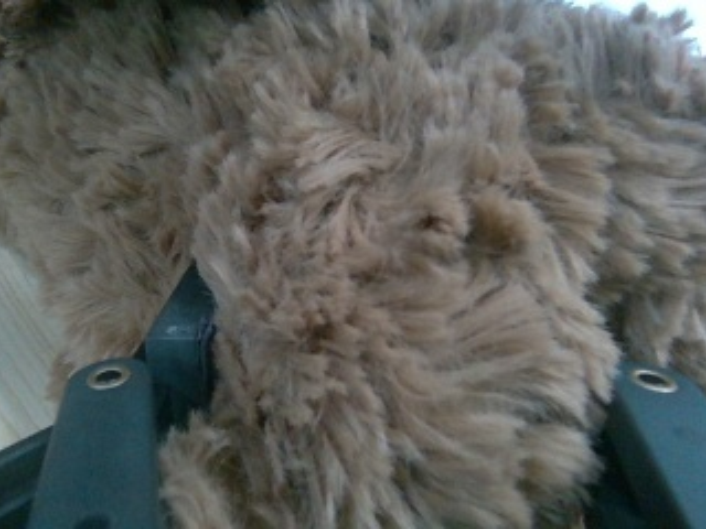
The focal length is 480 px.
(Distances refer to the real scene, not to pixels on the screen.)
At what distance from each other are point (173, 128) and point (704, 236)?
89mm

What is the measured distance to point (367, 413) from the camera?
0.061 metres

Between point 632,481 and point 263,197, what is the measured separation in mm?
60

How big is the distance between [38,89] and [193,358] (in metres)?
0.080

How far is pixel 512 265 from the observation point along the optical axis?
2.66 inches

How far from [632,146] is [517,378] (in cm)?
3.8

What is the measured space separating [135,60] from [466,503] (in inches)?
3.94

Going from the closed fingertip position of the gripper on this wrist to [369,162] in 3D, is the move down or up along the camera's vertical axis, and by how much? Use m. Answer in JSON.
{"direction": "up", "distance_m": 0.024}

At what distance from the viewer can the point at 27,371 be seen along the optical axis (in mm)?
143

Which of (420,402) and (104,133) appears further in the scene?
(104,133)

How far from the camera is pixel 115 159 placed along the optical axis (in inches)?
3.66

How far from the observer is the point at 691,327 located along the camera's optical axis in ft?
0.245

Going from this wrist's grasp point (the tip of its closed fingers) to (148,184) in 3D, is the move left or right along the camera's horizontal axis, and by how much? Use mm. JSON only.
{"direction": "left", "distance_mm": 38}

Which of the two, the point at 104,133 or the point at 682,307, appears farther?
the point at 104,133

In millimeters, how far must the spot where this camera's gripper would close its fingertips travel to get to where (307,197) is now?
47

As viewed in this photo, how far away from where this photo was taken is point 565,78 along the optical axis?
7.5 cm

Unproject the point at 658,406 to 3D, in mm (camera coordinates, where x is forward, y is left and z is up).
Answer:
(65, -39, -18)

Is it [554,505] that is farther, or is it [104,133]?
[104,133]

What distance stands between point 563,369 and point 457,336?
0.045ft

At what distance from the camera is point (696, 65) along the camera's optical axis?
7.7 centimetres

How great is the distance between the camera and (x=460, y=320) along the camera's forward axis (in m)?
0.065

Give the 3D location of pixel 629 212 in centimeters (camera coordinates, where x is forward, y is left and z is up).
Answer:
(7.2, -3.9, 0.7)

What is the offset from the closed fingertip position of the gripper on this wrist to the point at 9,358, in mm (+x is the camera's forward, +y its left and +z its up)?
(32, 110, -22)

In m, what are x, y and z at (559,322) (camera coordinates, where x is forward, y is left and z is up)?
(0.065, -0.027, -0.008)

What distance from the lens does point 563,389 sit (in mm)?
63
